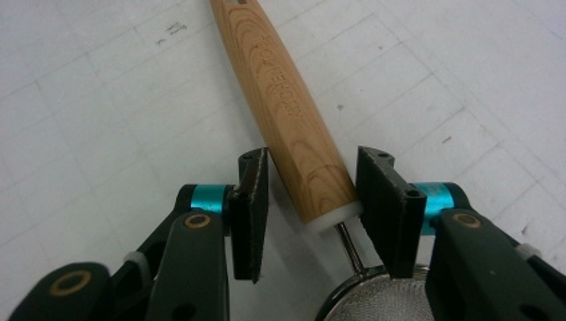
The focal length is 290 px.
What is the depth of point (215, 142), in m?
0.12
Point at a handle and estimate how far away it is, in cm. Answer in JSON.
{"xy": [298, 138], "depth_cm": 9.6}
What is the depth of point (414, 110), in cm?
12.1
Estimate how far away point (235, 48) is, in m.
0.11
